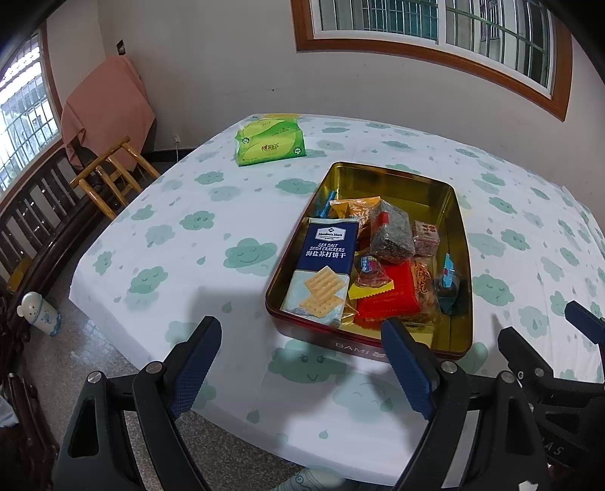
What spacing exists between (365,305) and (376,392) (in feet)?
0.26

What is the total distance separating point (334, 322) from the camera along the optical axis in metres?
0.18

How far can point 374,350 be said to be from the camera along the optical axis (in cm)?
16.6

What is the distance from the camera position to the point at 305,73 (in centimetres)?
100.0

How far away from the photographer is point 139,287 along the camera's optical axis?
26.0cm

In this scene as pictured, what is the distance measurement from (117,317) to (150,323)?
6.7 cm

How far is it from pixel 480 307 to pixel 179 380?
11.04 inches

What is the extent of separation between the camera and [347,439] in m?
0.14

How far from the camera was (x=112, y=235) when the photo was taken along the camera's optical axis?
0.34 meters

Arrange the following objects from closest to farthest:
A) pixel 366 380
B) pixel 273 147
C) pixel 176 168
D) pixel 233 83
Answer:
pixel 366 380
pixel 273 147
pixel 176 168
pixel 233 83

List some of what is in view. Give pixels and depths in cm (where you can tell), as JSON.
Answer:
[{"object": "green tissue pack", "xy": [269, 141], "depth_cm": 39.6}, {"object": "small red-and-white box", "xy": [426, 236], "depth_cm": 23.1}, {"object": "blue sea salt cracker pack", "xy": [321, 268], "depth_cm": 20.9}, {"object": "red packet", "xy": [390, 295], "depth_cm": 18.9}, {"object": "dark speckled block", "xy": [390, 232], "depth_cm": 19.4}, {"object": "white bottle", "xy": [38, 312]}]

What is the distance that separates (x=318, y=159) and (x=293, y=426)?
41.7cm

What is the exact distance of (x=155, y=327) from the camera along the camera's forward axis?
0.730 feet

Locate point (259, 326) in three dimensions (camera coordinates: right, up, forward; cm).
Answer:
(-4.1, -6.9, 21.9)

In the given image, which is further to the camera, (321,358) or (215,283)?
(215,283)

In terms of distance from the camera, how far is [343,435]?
0.15m

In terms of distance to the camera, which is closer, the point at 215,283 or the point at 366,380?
the point at 366,380

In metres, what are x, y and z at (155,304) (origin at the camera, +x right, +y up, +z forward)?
(-0.178, -0.059, 0.242)
